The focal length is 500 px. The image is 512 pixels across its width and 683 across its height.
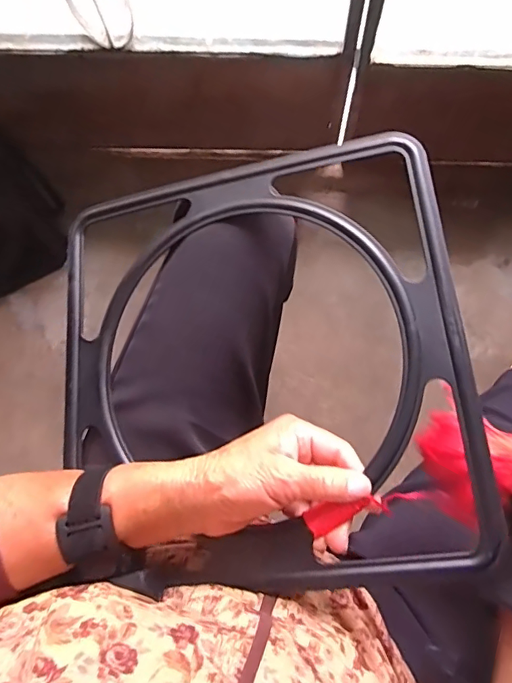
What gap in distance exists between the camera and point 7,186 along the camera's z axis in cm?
84.6

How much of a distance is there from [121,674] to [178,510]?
100 mm

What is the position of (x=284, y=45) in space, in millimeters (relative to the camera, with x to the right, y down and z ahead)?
(43, -445, 717)

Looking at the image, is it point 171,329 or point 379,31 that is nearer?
point 171,329

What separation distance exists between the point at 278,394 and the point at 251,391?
45.8cm

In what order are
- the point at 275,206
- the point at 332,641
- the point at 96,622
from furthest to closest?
the point at 275,206 > the point at 332,641 > the point at 96,622

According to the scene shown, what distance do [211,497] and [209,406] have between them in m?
0.098

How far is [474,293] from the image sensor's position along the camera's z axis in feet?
2.980

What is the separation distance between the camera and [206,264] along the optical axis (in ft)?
1.400

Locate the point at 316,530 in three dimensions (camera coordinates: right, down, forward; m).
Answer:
(0.042, 0.130, 0.356)

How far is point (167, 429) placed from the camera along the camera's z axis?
0.424 m

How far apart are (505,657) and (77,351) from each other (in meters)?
0.407

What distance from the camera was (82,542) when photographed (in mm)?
341

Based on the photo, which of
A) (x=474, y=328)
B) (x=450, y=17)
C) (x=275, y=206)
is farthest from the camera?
(x=474, y=328)

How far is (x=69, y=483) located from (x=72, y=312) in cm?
16.6

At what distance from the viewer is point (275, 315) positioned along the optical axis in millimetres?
480

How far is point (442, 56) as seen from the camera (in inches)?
27.04

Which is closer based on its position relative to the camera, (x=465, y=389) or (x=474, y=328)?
(x=465, y=389)

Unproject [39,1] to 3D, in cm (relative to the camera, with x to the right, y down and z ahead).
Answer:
(-64.5, -101.0, 144.3)

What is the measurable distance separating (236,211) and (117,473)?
222 mm

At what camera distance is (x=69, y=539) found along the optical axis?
0.341 m

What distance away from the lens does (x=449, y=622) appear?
41.1 centimetres

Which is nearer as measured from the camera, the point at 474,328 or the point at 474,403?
the point at 474,403
